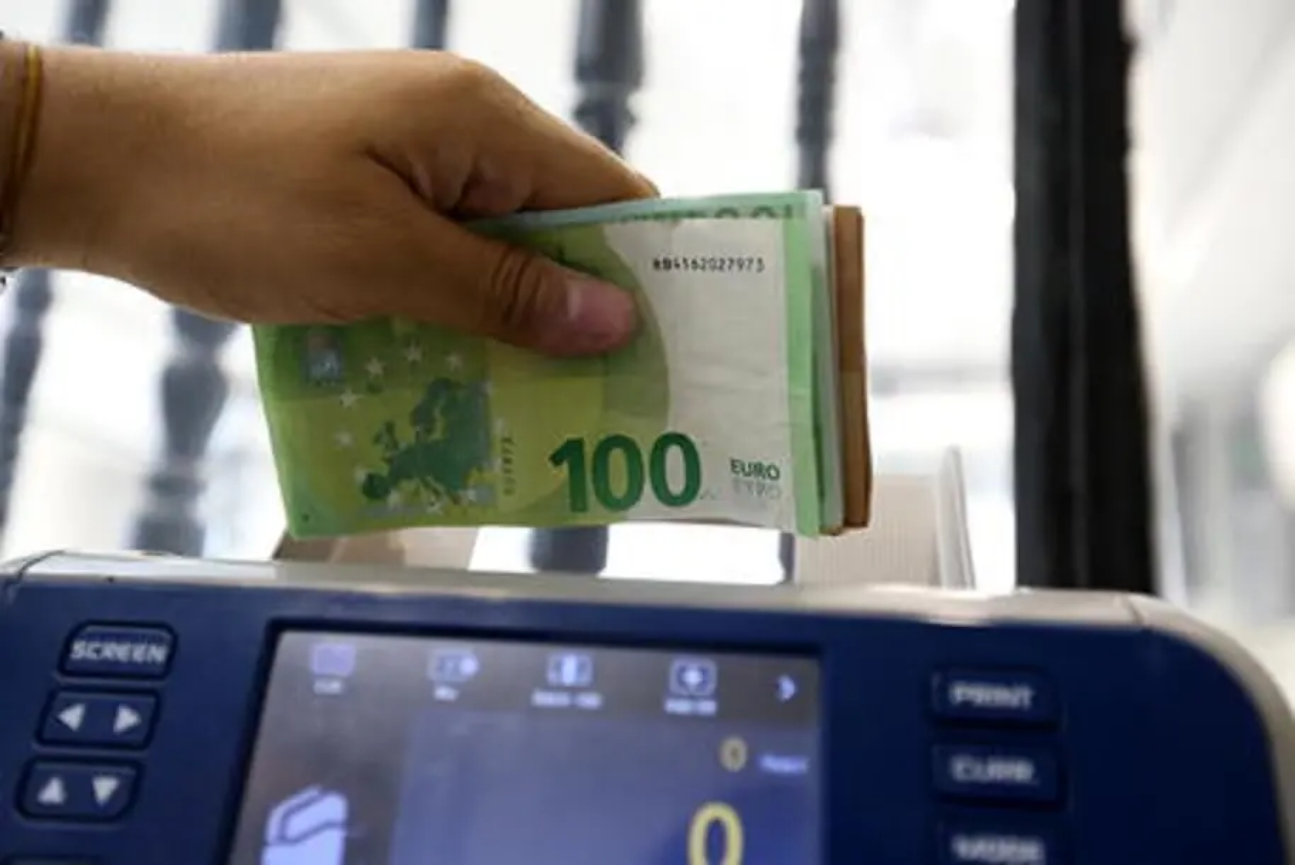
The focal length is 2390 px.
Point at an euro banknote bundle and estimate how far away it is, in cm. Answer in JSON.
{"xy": [619, 413], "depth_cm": 56.0}
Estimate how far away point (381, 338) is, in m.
0.575
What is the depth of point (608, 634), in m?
0.494
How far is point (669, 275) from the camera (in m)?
0.555
